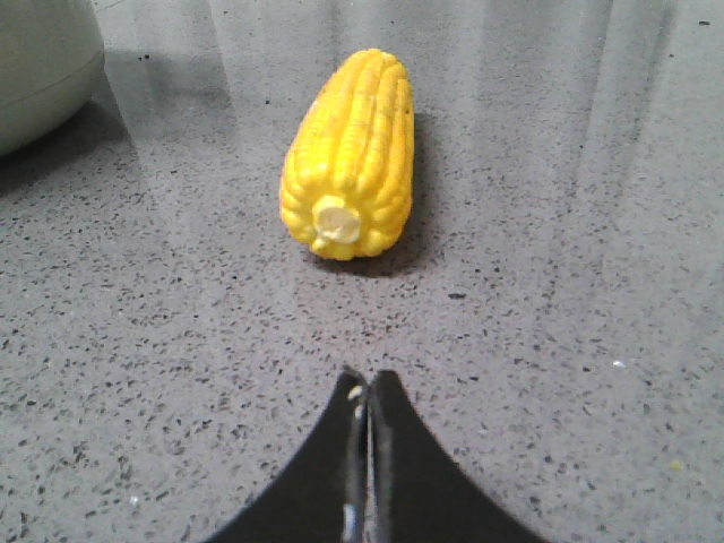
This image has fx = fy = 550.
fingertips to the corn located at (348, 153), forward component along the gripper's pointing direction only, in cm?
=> 10.1
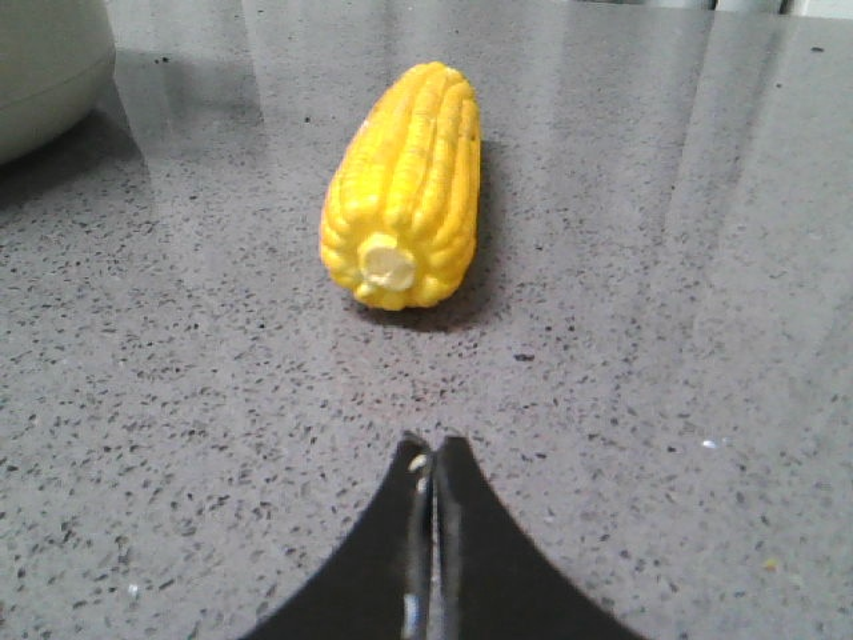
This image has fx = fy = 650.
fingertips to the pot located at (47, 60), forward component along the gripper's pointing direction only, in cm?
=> 20.1
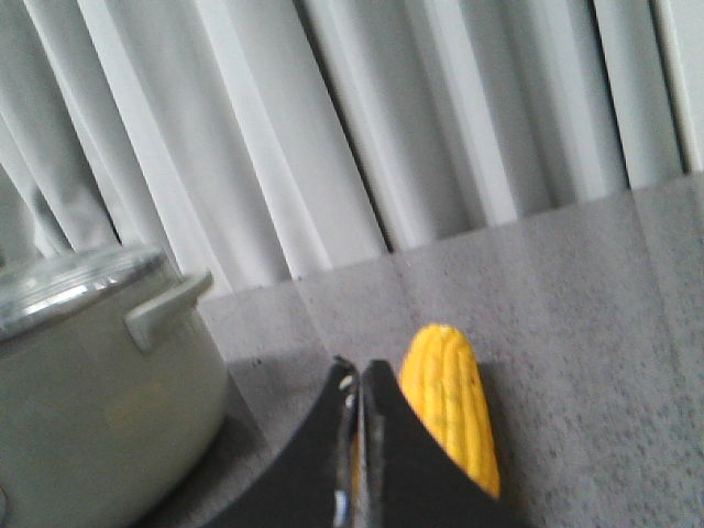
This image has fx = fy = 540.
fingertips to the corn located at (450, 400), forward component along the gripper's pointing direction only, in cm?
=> 12.1
